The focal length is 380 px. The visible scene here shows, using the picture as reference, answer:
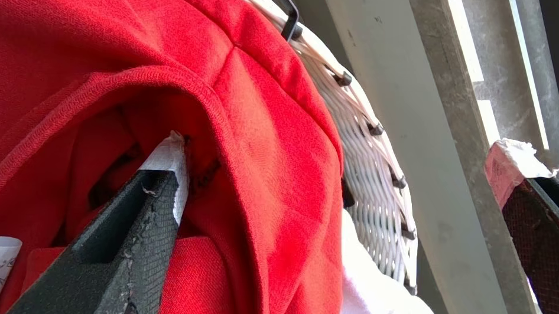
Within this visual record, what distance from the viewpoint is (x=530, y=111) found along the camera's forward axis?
0.382 metres

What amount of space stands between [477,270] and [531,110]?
0.259m

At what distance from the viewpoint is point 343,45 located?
48.5 centimetres

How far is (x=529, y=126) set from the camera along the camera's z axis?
15.19 inches

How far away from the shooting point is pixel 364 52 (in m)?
0.459

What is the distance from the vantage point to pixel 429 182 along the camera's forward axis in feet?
1.637

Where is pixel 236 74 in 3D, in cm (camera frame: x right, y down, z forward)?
(-1.5, -2.9, 13.5)

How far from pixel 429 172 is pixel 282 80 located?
1.265ft

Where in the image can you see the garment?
(263, 126)

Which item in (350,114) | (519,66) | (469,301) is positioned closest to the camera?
(350,114)

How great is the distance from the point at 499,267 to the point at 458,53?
26.9 centimetres

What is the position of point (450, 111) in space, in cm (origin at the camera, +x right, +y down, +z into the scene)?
(17.8, -4.7, 38.5)

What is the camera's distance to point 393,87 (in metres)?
0.449

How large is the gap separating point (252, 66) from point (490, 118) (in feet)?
1.007

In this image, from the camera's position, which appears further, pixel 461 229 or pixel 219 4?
pixel 461 229

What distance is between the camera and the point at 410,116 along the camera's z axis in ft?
1.485

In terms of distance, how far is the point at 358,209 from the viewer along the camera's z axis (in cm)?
30.6
